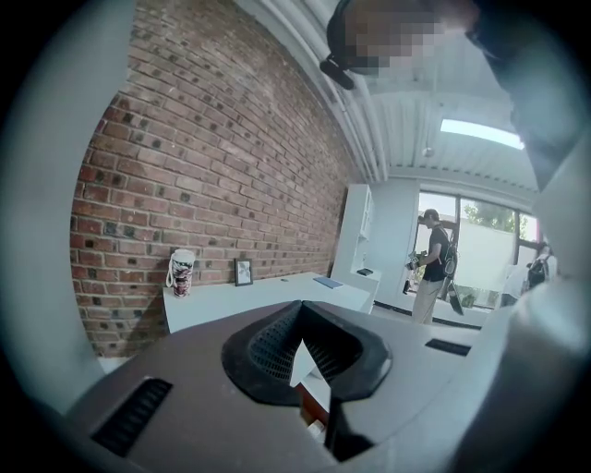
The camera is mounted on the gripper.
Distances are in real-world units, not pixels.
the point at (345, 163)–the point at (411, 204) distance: 1731 millimeters
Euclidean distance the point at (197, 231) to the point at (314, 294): 745 millimeters
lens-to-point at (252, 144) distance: 676 millimeters
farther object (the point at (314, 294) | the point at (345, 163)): the point at (345, 163)
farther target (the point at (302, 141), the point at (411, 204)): the point at (411, 204)
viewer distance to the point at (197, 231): 549 millimeters
